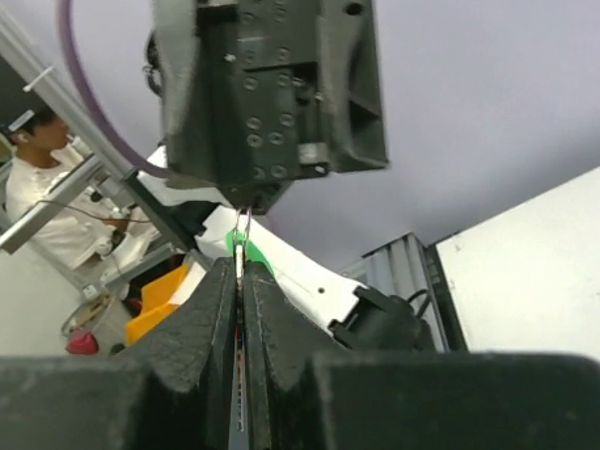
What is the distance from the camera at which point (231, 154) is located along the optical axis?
22.9 cm

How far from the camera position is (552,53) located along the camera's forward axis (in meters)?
0.68

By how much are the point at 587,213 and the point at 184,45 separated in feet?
2.04

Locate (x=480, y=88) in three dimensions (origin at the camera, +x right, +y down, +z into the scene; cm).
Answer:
(24.1, -18.4, 71.1)

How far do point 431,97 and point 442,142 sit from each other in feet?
0.23

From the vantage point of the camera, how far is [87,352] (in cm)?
259.4

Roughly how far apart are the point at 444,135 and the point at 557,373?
75.1 cm

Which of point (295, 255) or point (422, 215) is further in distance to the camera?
point (422, 215)

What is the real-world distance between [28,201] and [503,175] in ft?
4.30

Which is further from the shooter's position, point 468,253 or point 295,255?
point 468,253

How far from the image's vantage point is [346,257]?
879mm

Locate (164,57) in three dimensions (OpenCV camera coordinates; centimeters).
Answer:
(-5.2, -6.4, 19.0)

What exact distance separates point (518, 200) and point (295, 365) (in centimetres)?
79.8

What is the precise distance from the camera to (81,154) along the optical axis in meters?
1.66

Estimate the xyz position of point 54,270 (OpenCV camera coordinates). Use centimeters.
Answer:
(-140.0, 26.3, 282.7)

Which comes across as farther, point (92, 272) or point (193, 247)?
point (92, 272)

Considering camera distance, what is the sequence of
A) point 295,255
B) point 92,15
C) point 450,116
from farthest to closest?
point 450,116, point 92,15, point 295,255

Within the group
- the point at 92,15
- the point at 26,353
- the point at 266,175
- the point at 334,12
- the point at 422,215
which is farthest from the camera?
the point at 26,353

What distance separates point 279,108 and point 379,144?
0.154 feet

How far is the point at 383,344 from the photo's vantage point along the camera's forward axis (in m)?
0.53

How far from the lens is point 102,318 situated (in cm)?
262.0

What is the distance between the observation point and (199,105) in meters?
0.20

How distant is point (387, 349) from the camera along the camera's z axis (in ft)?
1.74
